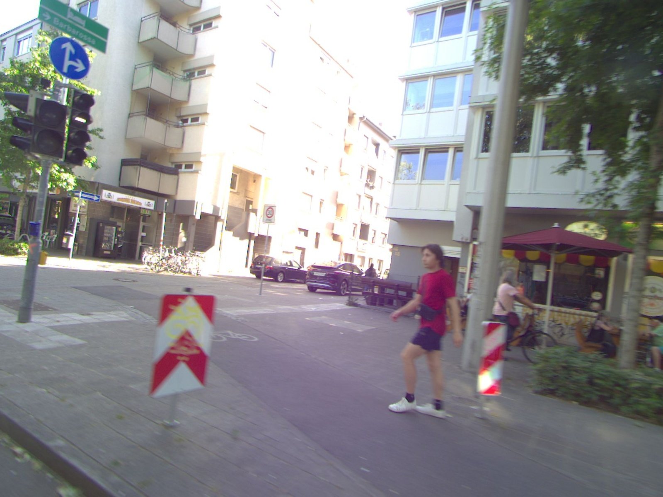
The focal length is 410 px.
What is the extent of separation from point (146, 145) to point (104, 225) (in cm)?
549

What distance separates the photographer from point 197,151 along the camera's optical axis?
2325cm

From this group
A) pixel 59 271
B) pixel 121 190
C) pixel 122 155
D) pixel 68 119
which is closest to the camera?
pixel 68 119

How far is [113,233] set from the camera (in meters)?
22.5

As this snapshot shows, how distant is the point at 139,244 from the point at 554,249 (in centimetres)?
2143

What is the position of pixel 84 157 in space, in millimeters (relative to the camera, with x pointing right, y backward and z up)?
(-3796, -6216, 1349)

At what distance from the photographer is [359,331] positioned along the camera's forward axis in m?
9.20

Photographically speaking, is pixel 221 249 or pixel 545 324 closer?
pixel 545 324

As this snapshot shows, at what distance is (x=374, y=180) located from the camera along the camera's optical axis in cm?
4240

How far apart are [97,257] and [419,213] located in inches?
701

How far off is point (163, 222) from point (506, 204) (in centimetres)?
2187

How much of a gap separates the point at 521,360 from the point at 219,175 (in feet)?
65.8

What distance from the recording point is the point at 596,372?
5.75 meters

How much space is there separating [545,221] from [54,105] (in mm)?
11532

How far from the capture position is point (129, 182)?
74.0ft

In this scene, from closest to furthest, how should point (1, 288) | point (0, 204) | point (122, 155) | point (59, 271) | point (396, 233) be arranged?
point (1, 288)
point (59, 271)
point (396, 233)
point (122, 155)
point (0, 204)

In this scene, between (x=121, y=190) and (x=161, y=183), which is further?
(x=161, y=183)

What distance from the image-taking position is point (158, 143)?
2313 cm

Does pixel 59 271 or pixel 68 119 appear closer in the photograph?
pixel 68 119

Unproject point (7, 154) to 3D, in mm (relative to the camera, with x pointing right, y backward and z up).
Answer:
(-13668, -16944, 3816)

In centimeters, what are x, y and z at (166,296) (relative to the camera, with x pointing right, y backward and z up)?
(-449, -1098, -127)

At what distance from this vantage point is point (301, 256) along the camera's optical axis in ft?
107

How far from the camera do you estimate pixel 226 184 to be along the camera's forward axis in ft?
81.2
